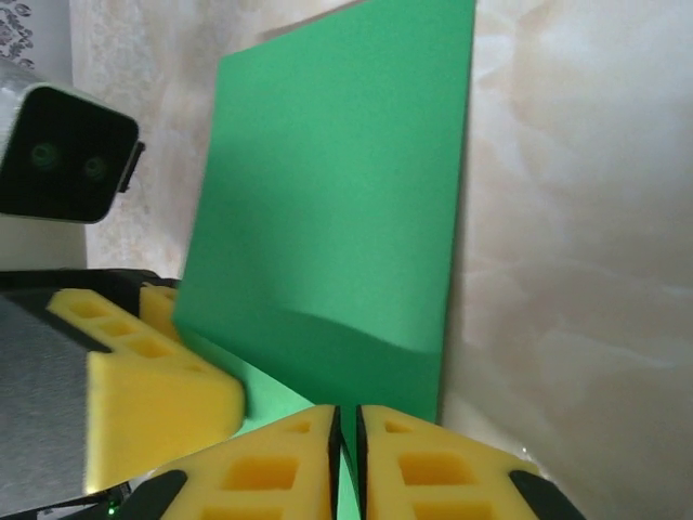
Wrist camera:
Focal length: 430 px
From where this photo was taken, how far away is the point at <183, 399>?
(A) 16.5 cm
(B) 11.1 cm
(B)
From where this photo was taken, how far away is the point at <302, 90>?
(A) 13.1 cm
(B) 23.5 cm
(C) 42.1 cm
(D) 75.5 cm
(A)
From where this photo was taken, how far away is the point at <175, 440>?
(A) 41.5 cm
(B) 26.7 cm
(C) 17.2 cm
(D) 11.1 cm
(D)
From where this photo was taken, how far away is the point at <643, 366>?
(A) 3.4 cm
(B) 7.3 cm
(B)
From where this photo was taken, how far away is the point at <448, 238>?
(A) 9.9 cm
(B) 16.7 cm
(A)
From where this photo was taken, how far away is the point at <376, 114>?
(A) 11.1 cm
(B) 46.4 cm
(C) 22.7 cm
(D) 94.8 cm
(A)
